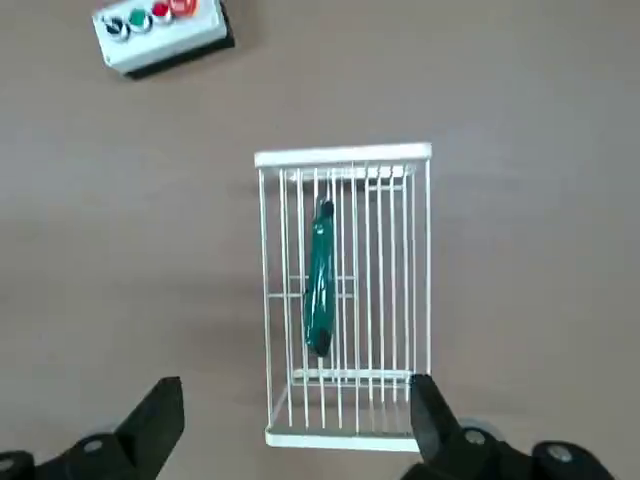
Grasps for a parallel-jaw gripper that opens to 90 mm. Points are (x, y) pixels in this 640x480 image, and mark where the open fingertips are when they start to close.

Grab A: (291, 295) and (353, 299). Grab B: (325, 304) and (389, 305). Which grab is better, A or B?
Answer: A

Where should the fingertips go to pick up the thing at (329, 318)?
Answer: [[302, 275], [343, 279]]

